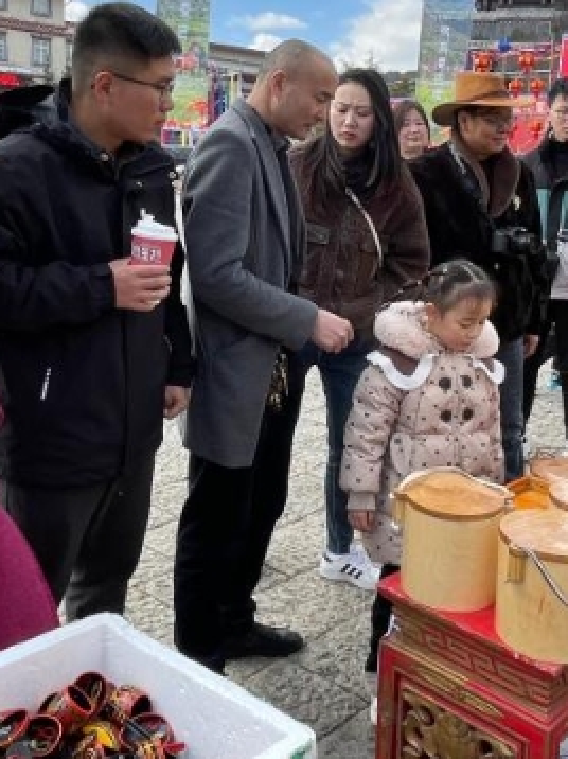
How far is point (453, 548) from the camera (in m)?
1.878
